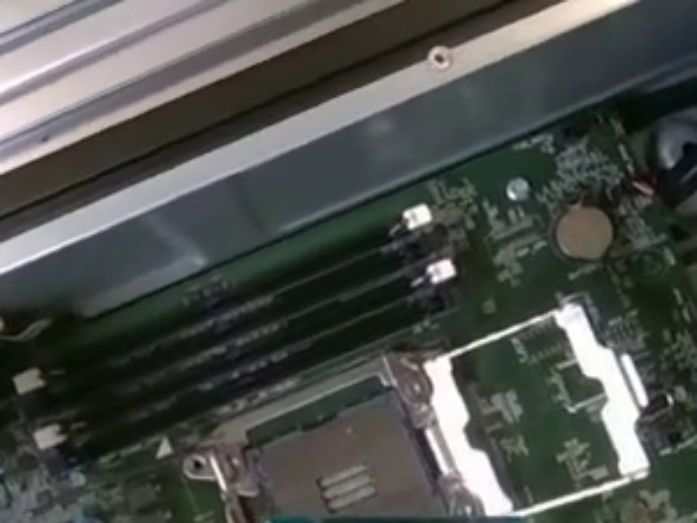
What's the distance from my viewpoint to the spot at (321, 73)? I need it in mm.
187 millimeters.
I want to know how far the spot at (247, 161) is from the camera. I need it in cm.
18.8 centimeters.
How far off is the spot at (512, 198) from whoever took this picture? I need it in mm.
337 millimeters.
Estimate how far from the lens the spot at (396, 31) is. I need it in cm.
18.8 centimeters.
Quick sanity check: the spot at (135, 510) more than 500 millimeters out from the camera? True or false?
False.
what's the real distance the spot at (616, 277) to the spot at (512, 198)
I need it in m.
0.047 meters.
